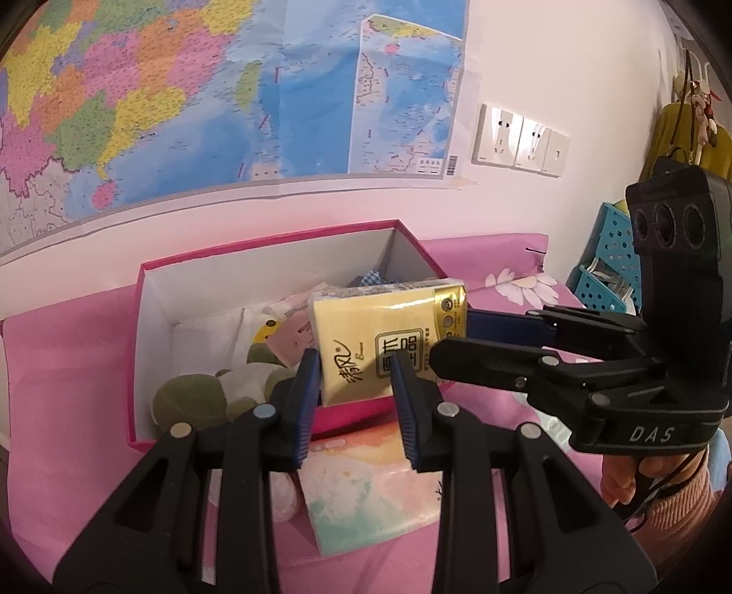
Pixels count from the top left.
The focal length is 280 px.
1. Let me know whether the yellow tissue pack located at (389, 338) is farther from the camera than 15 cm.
Nope.
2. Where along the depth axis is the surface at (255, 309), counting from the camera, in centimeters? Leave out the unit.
30.4
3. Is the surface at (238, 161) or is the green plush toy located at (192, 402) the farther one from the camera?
surface at (238, 161)
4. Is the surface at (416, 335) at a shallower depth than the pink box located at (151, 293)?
Yep.
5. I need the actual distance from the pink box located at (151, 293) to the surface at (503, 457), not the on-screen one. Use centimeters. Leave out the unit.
29.6
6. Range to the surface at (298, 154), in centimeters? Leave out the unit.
25.8
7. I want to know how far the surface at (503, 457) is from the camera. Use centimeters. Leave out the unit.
6.1
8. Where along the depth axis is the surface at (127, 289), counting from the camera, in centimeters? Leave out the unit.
25.6
